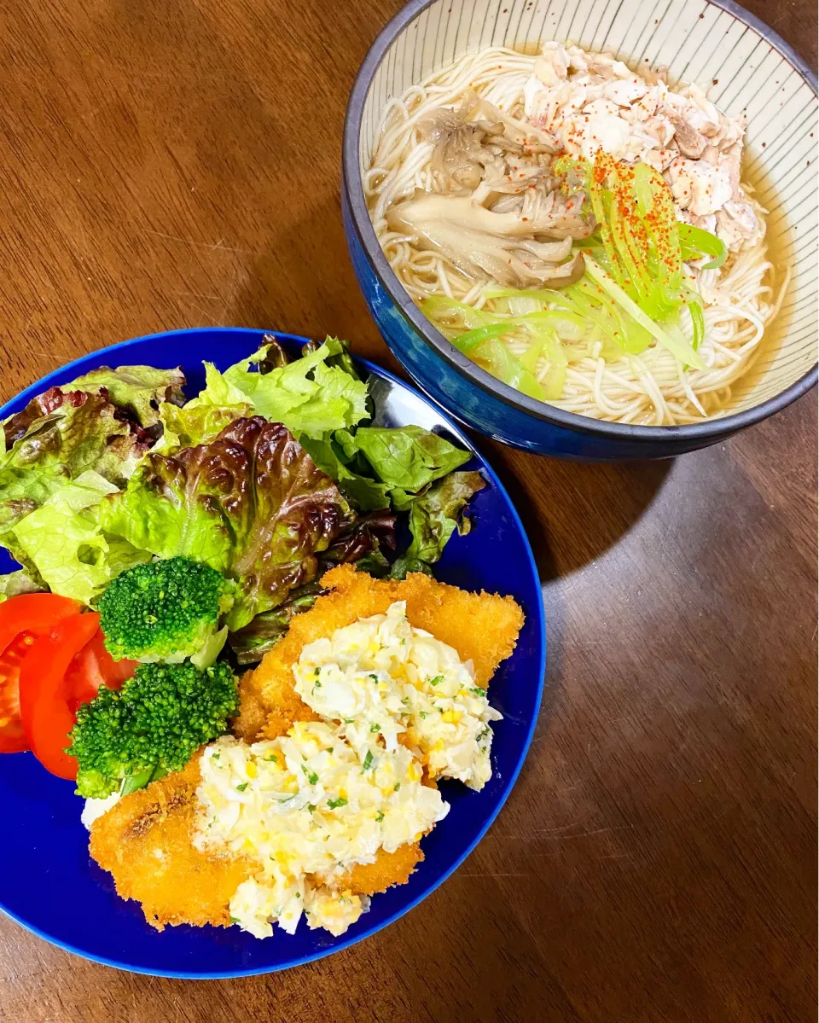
the cooked mushroom at pixel (x=487, y=240) observed depth (cm) = 36
depth to the fried fish fillet at pixel (x=268, y=715) (cm) = 36
the chopped egg in sauce z-depth (cm) = 34
the spot at pixel (x=290, y=828) depth (from camera) (cm) = 33
sensor-to-broccoli floret at pixel (x=150, y=724) distance (cm) = 34
the spot at pixel (x=20, y=760) depth estimate (cm) = 37
the spot at pixel (x=184, y=512) depth value (cm) = 36
